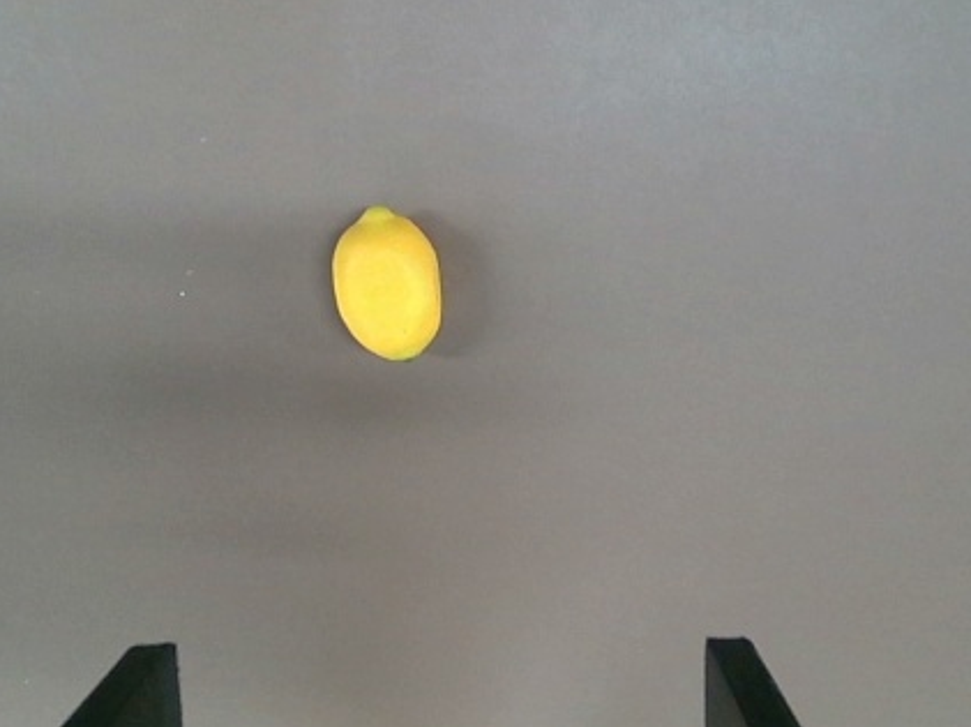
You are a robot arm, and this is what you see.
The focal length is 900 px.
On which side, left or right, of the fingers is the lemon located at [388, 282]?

Going by the photo, left.

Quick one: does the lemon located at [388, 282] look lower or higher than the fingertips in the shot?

In the shot, the lemon located at [388, 282] appears higher than the fingertips.

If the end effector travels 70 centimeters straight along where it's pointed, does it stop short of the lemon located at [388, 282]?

No

